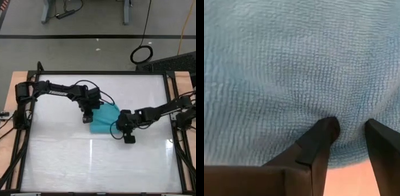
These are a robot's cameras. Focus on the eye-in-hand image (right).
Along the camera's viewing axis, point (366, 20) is 10.5 centimeters out.
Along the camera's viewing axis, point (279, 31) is 10.0 centimeters out.
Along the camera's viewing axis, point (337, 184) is 11.0 centimeters out.
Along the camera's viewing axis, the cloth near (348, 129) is 10.8 centimeters out.
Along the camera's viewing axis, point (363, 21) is 10.5 centimeters out.
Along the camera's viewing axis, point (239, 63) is 10.0 centimeters out.
